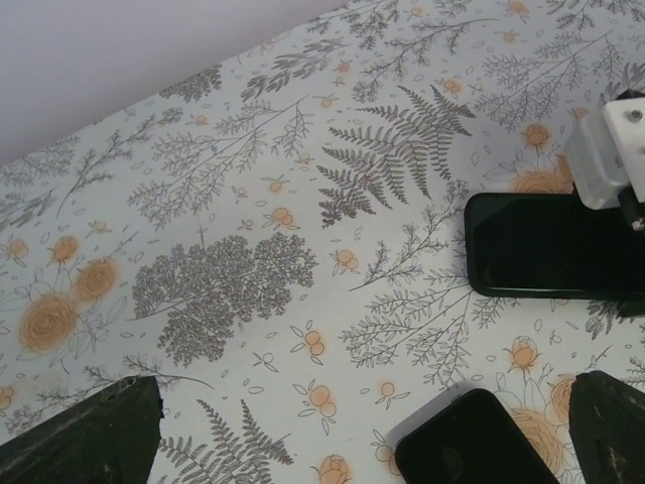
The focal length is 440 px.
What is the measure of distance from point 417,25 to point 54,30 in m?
0.292

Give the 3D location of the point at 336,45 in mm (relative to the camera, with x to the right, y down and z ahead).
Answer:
(13, -178, 395)

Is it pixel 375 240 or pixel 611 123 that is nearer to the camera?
pixel 611 123

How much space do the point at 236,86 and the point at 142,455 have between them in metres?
0.349

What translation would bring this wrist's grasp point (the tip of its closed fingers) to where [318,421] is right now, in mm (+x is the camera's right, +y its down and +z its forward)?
(-11, 77, 174)

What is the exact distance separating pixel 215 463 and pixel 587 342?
0.803 ft

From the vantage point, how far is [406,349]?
0.280 metres

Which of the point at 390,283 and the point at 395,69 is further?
the point at 395,69

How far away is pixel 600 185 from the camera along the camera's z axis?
0.620ft

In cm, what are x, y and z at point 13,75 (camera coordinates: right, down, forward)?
(-22.6, -12.3, 33.5)

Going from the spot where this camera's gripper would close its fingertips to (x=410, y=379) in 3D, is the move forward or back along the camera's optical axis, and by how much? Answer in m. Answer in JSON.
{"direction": "forward", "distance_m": 0.178}

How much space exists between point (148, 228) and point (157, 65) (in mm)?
149

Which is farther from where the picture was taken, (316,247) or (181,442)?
(316,247)

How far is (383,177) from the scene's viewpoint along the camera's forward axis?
13.14 inches

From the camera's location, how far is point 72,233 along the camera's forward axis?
1.129 feet

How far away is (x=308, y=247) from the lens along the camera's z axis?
317 mm

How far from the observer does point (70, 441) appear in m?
0.071

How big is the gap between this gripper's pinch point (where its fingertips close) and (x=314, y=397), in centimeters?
19.2

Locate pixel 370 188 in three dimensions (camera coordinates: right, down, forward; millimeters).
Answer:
(37, -41, 331)

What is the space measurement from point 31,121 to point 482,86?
1.226ft

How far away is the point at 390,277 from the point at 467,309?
0.055 metres

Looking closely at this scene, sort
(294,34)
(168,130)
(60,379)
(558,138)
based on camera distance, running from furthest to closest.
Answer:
(294,34), (168,130), (558,138), (60,379)

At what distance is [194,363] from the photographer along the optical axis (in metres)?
0.293

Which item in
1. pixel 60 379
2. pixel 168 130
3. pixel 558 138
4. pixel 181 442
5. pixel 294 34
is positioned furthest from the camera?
pixel 294 34

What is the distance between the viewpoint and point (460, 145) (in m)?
0.338

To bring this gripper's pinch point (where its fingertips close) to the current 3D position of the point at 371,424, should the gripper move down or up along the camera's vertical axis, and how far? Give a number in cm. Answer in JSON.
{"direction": "down", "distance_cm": 7.7}

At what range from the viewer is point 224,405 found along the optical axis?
280 mm
